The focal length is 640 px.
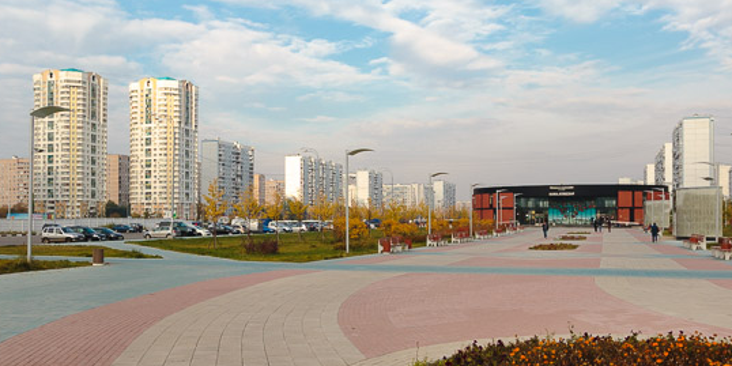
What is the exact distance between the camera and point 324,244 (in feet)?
138

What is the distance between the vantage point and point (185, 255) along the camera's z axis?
32.0 metres

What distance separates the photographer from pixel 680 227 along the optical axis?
4548 cm

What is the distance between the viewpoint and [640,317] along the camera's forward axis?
41.1ft

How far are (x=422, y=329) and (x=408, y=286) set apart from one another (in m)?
6.86

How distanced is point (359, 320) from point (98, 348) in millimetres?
4854

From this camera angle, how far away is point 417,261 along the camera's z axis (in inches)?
1101

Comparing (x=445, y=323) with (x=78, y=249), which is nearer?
(x=445, y=323)

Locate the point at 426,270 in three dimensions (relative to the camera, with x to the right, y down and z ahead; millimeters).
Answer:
(2124, 3258, 23400)

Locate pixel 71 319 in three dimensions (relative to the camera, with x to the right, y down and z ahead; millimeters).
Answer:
(-5610, 2596, 11514)

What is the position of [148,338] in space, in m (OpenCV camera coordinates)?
(-3.48, 2.48, 9.74)

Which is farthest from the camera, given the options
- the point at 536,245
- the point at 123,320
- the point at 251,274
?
the point at 536,245

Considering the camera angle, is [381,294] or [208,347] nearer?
[208,347]

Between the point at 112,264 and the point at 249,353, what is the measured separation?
18566 mm

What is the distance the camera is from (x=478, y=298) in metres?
15.2

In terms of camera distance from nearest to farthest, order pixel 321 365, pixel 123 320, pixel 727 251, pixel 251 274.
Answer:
pixel 321 365, pixel 123 320, pixel 251 274, pixel 727 251

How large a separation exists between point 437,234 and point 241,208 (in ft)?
51.7

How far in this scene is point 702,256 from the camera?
104 feet

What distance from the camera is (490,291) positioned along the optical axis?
654 inches

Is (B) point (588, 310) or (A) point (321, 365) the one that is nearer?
(A) point (321, 365)

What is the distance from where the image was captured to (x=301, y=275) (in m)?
20.9

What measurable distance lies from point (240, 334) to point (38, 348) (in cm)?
305

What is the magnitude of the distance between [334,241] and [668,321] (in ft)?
99.1
